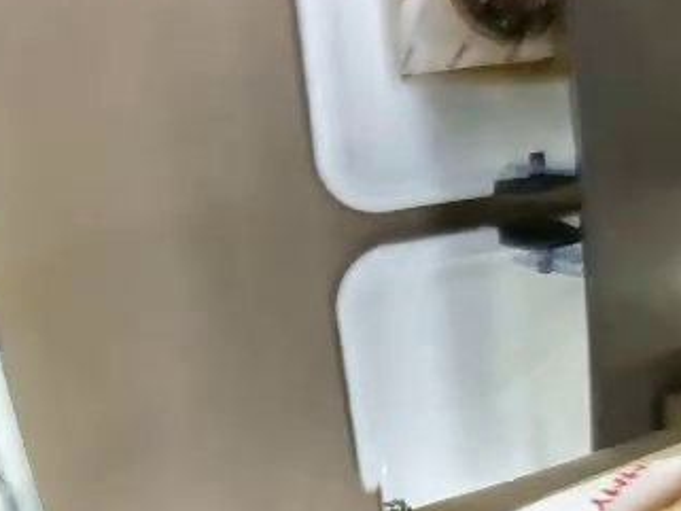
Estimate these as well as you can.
The point at column 455, row 236 lies at roughly 55.5 centimetres from the camera.
The point at column 645, row 297 and the point at column 455, row 236 are 18.5 centimetres apart.
The camera's distance to the point at column 455, row 37 comes out to 54.8 centimetres.
The camera is separated from the point at column 645, row 297 by 39.2 centimetres.
The range from the camera to the point at column 595, row 3 is 37.1 centimetres.
The distance between the lens and the point at column 98, row 310 is 52.3 centimetres.
In this image, the depth of the point at column 533, row 77 is roughly 54.8 centimetres.
The point at column 141, row 503 appears at a camera distance of 54.6 centimetres.
